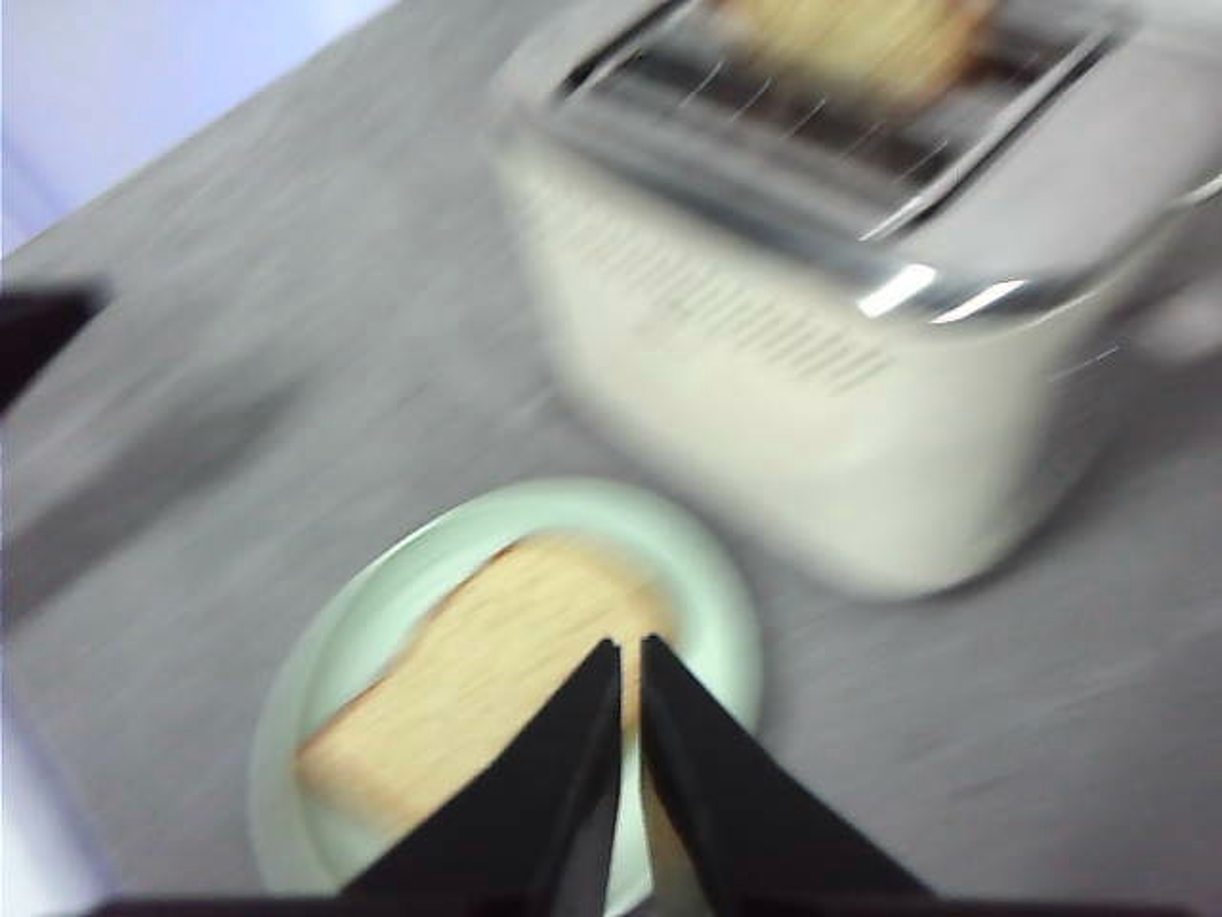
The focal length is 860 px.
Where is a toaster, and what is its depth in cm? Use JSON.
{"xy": [764, 365], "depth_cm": 29.8}
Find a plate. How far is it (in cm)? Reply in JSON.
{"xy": [707, 575], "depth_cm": 39.2}
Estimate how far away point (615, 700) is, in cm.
10.4
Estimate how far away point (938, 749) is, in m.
0.340
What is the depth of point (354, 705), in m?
0.374
